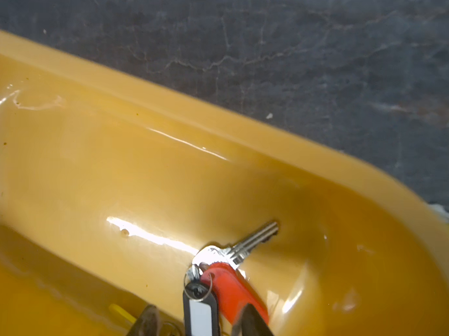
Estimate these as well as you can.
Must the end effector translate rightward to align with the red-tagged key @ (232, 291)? Yep
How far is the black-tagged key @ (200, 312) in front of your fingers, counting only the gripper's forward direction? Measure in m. Roughly 0.022 m.
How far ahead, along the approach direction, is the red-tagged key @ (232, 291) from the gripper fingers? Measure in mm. 24 mm ahead.
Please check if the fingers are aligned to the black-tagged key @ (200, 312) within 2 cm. Nope
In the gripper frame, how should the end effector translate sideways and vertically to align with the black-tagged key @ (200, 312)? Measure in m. It's 0.001 m to the left and 0.033 m down in the gripper's frame.
